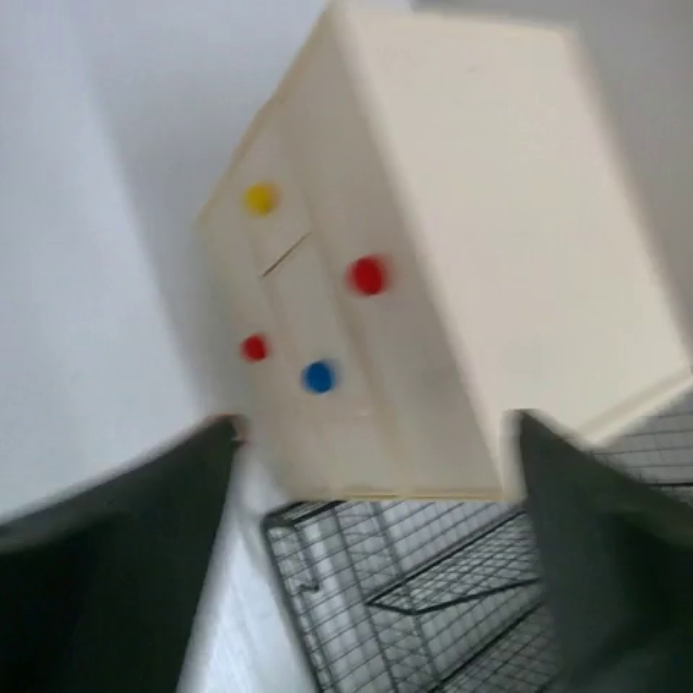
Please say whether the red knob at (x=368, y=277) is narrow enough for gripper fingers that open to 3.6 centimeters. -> yep
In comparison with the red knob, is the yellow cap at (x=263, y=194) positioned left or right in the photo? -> left
